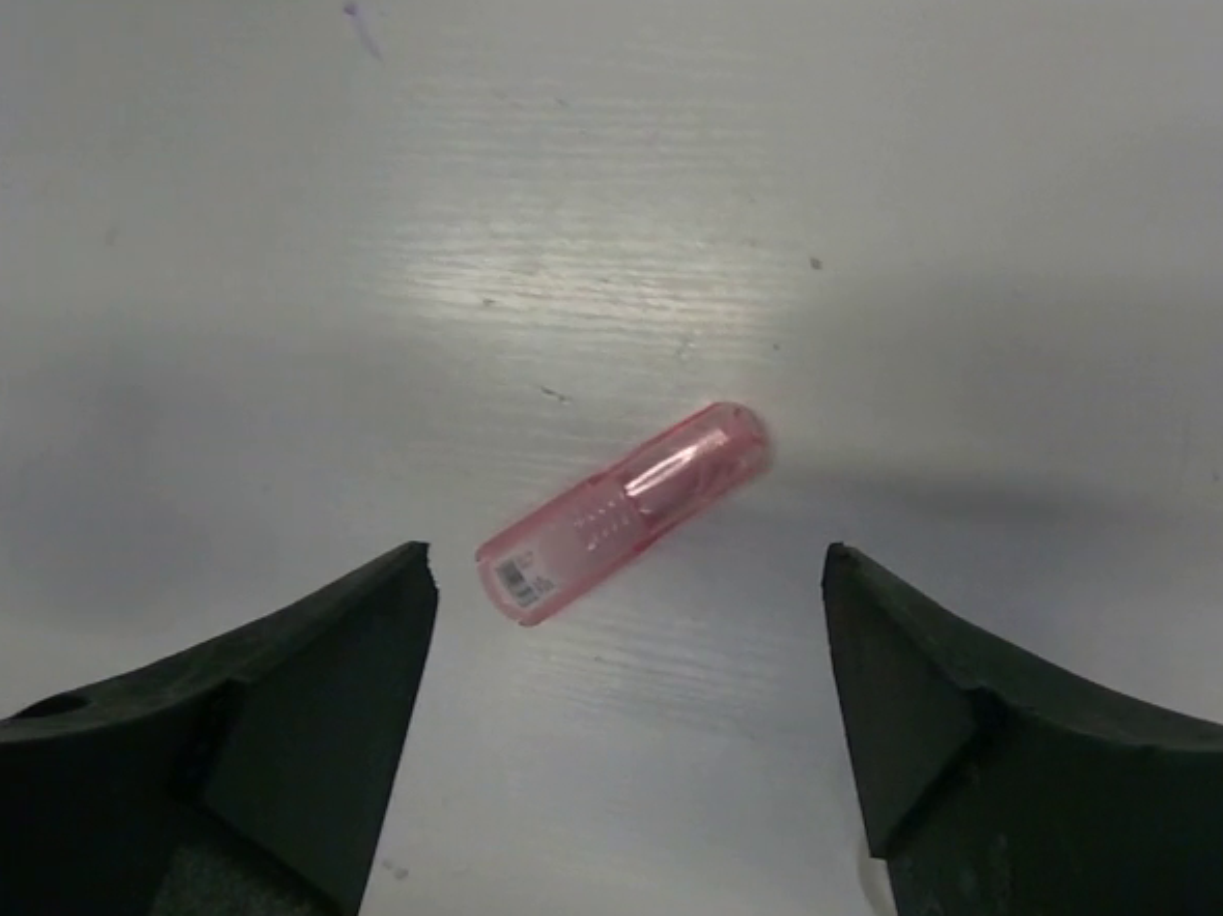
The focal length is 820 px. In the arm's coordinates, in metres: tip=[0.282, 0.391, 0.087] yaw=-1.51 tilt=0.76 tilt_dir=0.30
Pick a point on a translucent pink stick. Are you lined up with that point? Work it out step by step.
Translucent pink stick: at (624, 510)
Spot straight below the gripper: (693, 502)
Gap right in the picture ≈ -0.017 m
Gap up in the picture ≈ -0.002 m
Picture right, in the arm's axes = (cos(yaw), sin(yaw)) = (cos(-1.51), sin(-1.51)) = (0.061, -0.998)
Picture up, in the arm's axes = (-sin(yaw), cos(yaw)) = (0.998, 0.061)
Move = gap right × picture right + gap up × picture up = -0.017 × (0.061, -0.998) + (-0.002) × (0.998, 0.061) = (-0.003, 0.017) m
New position = tip + move = (0.282, 0.391) + (-0.003, 0.017) = (0.279, 0.408) m
Distance to move = √((-0.003)² + 0.017²) = 0.017 m
Lined up (within 0.02 m)? 0.017 < 0.02, so yes
